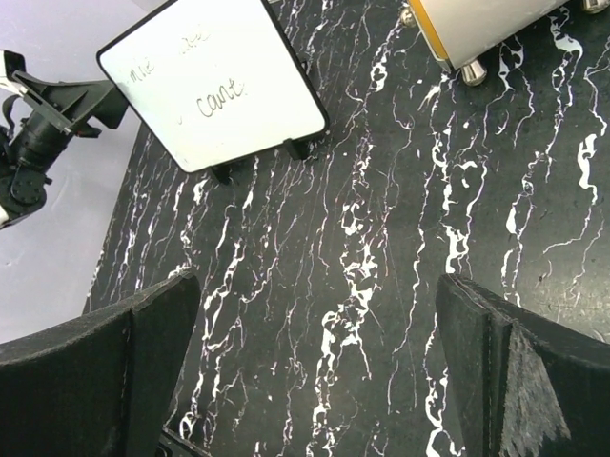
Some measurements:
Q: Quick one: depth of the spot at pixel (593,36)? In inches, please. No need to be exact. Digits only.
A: 15
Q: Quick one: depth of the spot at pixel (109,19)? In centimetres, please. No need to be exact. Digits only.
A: 85
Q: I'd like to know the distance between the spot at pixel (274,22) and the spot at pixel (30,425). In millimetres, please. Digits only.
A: 461
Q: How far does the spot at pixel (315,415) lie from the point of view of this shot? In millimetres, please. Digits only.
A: 456
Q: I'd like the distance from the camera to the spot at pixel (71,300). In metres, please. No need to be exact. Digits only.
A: 0.85
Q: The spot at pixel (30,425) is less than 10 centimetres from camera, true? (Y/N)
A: Y
